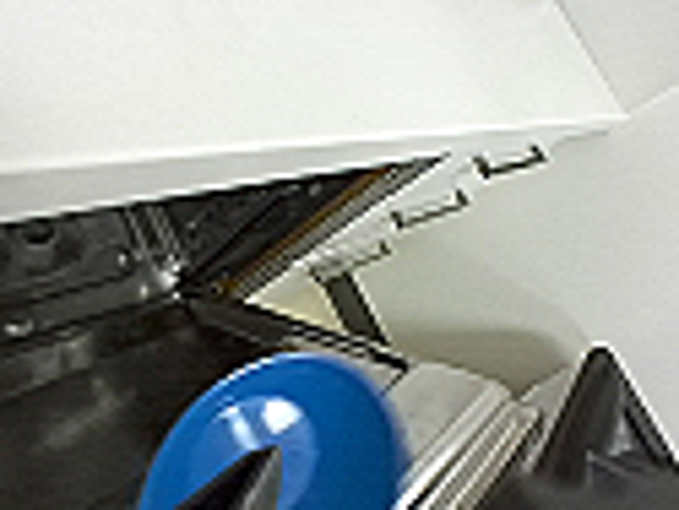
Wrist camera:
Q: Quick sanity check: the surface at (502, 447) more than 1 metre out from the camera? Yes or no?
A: No.
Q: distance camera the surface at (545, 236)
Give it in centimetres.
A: 100.2
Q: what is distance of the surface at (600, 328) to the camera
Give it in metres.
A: 0.983
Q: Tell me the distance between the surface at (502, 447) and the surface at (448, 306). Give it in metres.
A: 0.739
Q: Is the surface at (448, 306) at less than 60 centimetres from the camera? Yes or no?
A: No.
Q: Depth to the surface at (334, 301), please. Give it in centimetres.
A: 146.8
